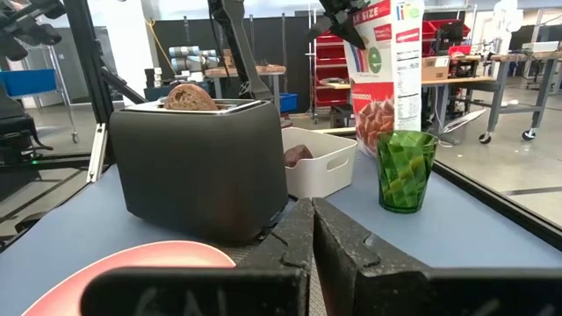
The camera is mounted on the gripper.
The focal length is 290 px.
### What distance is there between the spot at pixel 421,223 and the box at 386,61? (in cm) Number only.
29.3

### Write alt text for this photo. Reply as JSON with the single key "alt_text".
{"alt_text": "A gripper's view of a tabletop with bread in a dark toaster, a white bin, a green cup, a food bag and part of a pink plate."}

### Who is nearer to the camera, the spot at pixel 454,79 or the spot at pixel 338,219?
spot at pixel 338,219

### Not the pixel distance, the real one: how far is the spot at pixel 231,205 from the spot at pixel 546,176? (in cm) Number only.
294.7

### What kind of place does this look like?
A workshop or robotics lab

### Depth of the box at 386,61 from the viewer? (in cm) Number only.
51.2

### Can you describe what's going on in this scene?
A black gripper is positioned over a table that holds a dark toaster with a slice of bread in it, a white bin, a green cup and part of a pink plate. A robot arm hangs above a large red and white food bag at the back of the table. Workbenches, shelves and equipment fill the room behind.

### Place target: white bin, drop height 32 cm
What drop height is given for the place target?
The drop height given is 32 cm.

